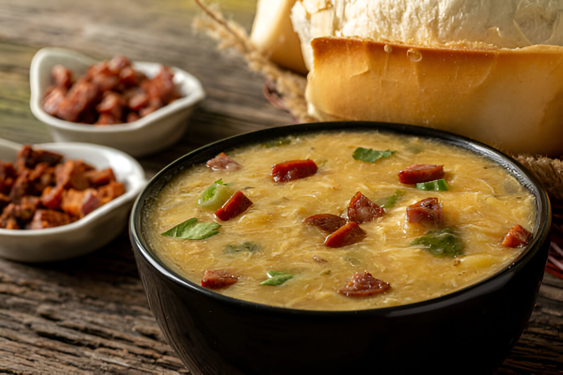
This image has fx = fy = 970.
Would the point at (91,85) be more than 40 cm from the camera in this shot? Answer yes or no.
yes
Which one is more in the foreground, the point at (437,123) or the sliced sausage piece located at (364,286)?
sliced sausage piece located at (364,286)
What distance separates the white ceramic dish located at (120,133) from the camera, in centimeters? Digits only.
52.9
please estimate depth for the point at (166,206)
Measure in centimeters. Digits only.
34.5
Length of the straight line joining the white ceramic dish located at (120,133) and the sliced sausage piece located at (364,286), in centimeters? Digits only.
27.0
